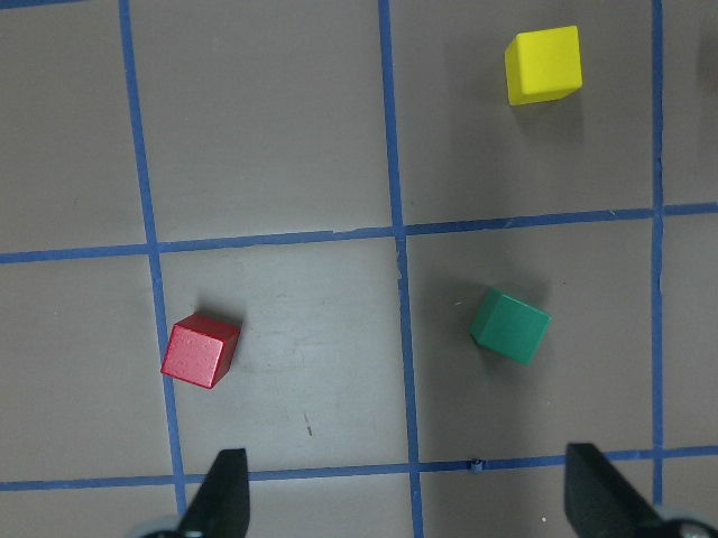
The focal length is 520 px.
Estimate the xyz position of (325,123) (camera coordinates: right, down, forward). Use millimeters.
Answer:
(-33, -137, 483)

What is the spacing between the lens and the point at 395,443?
20.39 inches

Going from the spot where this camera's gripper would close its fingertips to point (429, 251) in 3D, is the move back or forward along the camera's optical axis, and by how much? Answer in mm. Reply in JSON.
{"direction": "forward", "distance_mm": 333}

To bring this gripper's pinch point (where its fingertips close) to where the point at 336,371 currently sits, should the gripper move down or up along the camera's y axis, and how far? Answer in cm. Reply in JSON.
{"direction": "down", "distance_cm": 4.1}

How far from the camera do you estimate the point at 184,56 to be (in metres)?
0.48

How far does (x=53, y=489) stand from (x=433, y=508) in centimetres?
39.2

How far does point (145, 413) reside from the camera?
52.3 cm

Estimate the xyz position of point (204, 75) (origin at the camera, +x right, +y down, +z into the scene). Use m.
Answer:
(-0.145, -0.181, 0.481)

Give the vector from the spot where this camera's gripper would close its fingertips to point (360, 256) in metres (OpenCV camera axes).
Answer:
(-0.014, -0.072, 0.336)

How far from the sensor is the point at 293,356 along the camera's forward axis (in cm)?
51.1

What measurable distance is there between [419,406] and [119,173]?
36.6 cm

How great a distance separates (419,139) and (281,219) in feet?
0.49

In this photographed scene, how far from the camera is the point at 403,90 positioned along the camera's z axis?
0.48 m

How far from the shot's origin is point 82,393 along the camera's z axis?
523mm

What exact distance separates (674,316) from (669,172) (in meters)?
0.14

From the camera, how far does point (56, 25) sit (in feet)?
1.57

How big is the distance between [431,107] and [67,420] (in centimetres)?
47.5

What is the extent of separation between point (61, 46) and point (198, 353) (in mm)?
314

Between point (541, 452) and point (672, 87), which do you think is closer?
point (672, 87)

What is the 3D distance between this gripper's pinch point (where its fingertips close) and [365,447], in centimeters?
37.9

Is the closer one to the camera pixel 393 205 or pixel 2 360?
pixel 393 205

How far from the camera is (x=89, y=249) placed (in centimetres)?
50.5

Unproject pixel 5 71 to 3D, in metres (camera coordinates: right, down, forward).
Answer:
(-0.336, -0.189, 0.487)

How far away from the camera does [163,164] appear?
49.2 cm

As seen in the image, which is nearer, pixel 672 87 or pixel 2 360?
pixel 672 87
